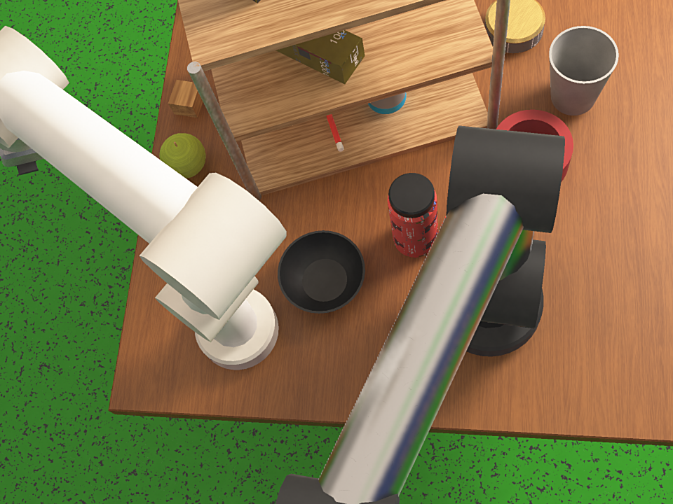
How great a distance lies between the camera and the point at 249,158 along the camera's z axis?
1266mm

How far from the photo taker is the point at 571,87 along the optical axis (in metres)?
1.160

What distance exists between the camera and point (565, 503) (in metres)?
1.649

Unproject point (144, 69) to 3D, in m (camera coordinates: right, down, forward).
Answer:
(-0.460, -0.437, 2.116)

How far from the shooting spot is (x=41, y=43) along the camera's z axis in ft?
7.152

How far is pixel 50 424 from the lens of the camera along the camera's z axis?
71.75 inches

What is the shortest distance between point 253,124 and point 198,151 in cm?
16.7

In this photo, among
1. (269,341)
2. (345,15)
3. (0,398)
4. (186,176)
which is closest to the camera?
(345,15)

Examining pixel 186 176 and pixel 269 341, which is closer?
pixel 269 341

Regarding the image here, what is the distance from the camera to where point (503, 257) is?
0.923 m

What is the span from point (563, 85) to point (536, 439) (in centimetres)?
79.1

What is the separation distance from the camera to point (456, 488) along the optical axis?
168.2 centimetres

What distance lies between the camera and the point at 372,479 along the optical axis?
2.827 ft

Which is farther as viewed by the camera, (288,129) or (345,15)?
(288,129)

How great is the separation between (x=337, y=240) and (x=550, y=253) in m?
0.284

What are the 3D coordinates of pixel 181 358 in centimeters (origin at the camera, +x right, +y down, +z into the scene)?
(-20.7, 14.2, 118.2)

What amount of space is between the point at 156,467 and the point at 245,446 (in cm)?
18.4
